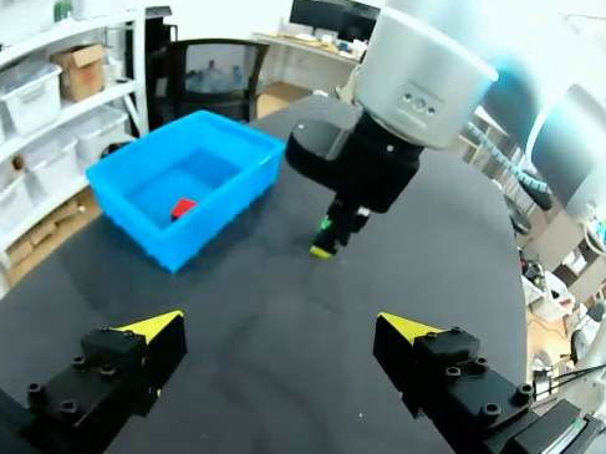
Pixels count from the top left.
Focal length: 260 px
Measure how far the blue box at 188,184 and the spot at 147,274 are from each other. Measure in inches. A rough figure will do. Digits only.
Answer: 6
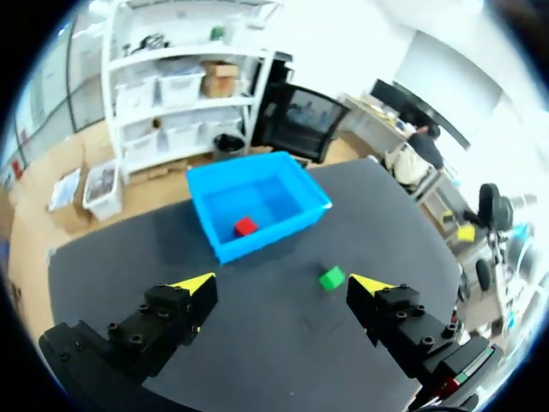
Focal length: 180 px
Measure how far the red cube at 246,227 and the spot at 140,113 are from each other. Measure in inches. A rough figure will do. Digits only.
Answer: 45
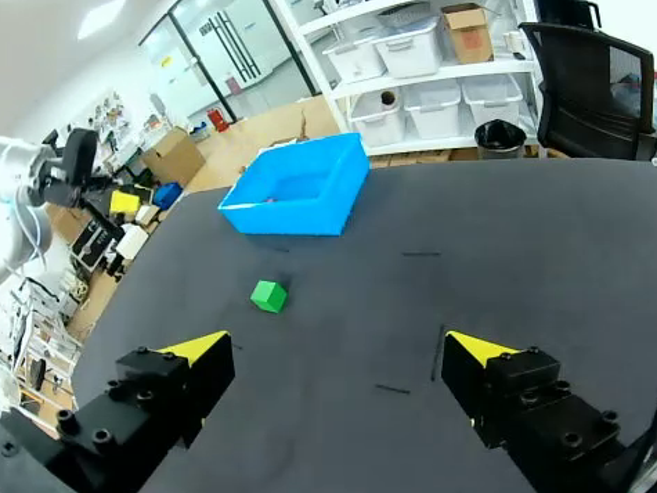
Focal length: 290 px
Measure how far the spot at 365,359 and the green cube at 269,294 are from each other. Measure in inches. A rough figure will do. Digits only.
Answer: 6
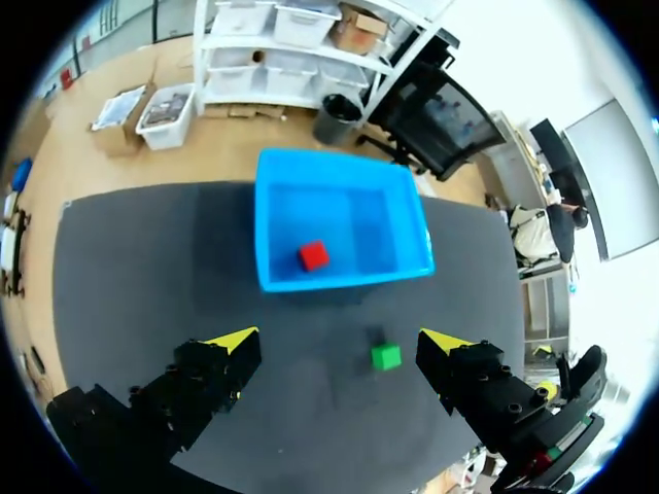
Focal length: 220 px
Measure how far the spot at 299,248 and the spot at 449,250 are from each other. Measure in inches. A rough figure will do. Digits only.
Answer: 12
